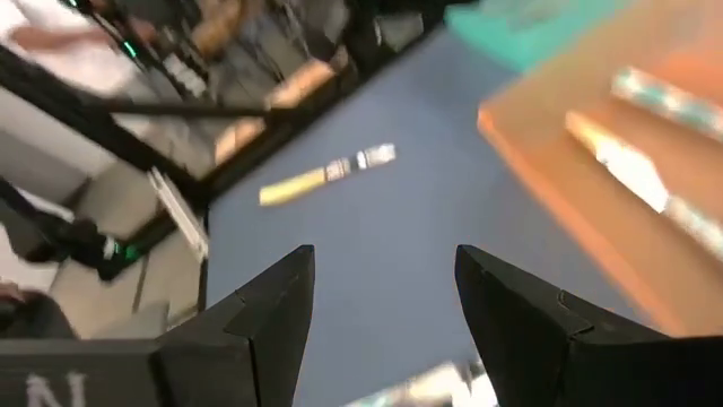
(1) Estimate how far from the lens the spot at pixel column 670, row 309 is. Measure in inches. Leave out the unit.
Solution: 8.7
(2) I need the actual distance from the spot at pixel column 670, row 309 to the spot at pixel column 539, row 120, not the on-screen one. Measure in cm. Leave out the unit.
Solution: 17.3
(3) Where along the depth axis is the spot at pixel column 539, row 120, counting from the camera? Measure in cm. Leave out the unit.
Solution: 32.2
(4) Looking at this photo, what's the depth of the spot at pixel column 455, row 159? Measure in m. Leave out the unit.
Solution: 0.379
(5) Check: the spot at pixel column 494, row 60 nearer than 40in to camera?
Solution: Yes.
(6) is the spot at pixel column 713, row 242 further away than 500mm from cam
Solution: No.
